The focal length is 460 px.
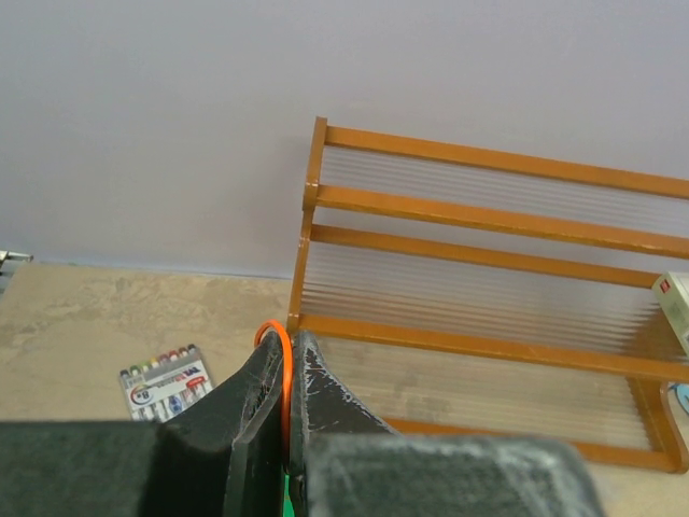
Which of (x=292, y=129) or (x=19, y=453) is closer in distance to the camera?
(x=19, y=453)

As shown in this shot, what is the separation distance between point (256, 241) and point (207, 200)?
0.093 meters

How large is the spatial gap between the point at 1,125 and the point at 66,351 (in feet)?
0.903

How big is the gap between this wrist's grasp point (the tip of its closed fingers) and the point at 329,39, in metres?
0.355

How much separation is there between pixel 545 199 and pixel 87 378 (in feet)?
1.820

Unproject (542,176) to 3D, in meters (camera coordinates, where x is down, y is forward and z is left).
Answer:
(-0.079, 0.455, -0.189)

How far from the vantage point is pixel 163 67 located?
17.22 inches

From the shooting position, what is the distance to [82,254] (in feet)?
2.121

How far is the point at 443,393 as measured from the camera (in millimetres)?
608

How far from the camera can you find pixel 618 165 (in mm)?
546

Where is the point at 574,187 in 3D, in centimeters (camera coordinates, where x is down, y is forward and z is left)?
(-6.9, 46.3, -22.3)

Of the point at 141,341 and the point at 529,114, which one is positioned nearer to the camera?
the point at 529,114

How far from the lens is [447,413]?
591mm

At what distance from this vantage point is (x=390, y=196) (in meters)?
0.392

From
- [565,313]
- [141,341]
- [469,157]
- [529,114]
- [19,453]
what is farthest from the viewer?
[565,313]

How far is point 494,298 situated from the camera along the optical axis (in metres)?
0.641

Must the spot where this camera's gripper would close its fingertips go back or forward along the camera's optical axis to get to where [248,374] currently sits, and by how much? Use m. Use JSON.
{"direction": "back", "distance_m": 0.047}

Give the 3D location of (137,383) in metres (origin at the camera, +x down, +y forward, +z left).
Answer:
(0.150, 0.536, 0.248)

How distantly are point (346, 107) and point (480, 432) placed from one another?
1.370ft

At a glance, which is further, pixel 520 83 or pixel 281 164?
pixel 281 164

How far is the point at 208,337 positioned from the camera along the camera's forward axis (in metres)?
0.604

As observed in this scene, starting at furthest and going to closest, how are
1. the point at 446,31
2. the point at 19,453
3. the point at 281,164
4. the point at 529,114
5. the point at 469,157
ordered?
1. the point at 281,164
2. the point at 529,114
3. the point at 469,157
4. the point at 446,31
5. the point at 19,453

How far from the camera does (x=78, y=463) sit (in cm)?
3.0

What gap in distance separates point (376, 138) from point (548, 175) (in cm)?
16.9

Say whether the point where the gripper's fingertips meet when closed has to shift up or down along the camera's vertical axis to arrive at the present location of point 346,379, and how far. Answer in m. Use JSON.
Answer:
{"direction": "down", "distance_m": 0.130}

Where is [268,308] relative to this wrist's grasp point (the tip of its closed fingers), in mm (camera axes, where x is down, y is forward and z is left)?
(44, 502, 91)

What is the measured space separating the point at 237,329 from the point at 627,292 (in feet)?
1.633
